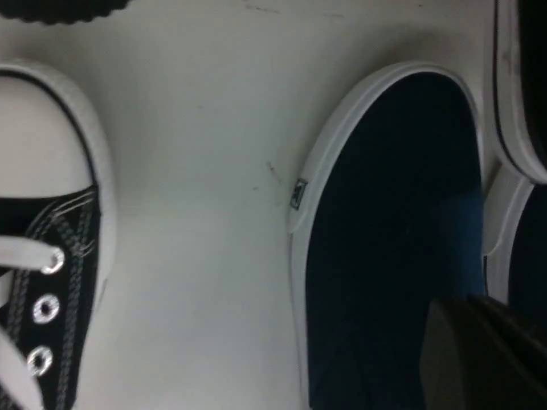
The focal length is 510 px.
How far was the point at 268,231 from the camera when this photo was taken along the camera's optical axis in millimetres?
282

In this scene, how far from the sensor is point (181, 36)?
0.883 feet

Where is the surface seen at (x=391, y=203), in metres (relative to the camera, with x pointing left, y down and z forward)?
(-0.057, -0.001, 0.250)

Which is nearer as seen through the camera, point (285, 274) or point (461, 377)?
point (461, 377)

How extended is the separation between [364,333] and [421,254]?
1.81 inches

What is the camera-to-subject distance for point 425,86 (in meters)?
0.255

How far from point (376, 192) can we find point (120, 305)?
0.470 feet

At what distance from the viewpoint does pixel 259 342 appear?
283mm

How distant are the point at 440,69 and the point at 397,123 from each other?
0.113 ft

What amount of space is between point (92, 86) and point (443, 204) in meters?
0.183

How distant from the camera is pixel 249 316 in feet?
0.922

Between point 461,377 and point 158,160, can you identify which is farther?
point 158,160

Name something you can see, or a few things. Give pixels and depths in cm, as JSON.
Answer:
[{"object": "navy slip-on", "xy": [391, 227], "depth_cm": 24.9}]

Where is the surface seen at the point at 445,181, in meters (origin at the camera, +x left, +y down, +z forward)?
(-0.083, -0.011, 0.252)

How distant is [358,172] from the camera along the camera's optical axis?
0.827 ft

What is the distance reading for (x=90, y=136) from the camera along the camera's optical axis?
0.747 ft

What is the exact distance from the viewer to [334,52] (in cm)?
28.5

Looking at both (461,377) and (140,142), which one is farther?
(140,142)
